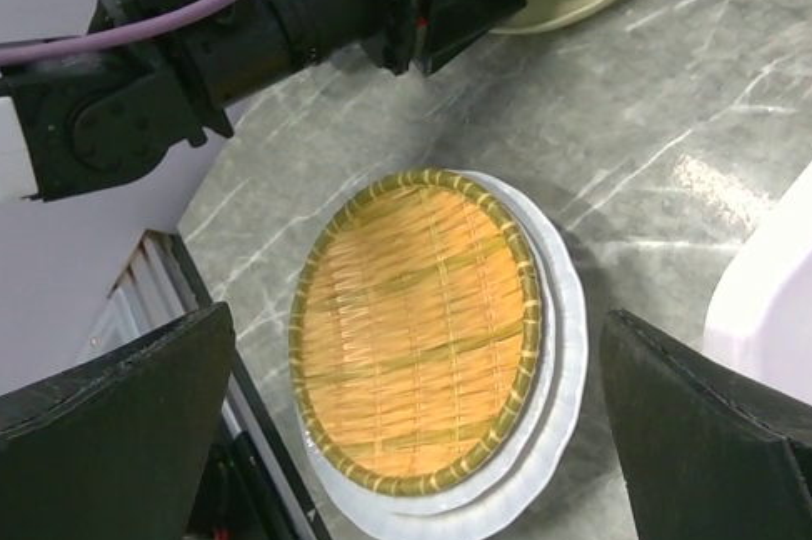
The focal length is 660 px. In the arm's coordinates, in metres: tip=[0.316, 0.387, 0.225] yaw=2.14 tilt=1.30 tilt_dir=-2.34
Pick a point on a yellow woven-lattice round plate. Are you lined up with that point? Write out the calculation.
Yellow woven-lattice round plate: pixel (416, 310)
Going straight down, the gripper lands at: (718, 398)
Gap right in the image ≈ -0.147 m
Gap up in the image ≈ 0.056 m
Image right, in the arm's axes = (cos(yaw), sin(yaw)) = (cos(2.14), sin(2.14)) = (-0.539, 0.842)
Image up, in the arm's axes = (-sin(yaw), cos(yaw)) = (-0.842, -0.539)
Move = gap right · image right + gap up · image up = -0.147 · (-0.539, 0.842) + 0.056 · (-0.842, -0.539) = (0.032, -0.154) m
Goal = tip + move = (0.316, 0.387) + (0.032, -0.154) = (0.348, 0.233) m
Distance to move = √(0.032² + (-0.154)²) = 0.157 m
Lined up (within 0.02 m)? 0.157 ≥ 0.02, so no
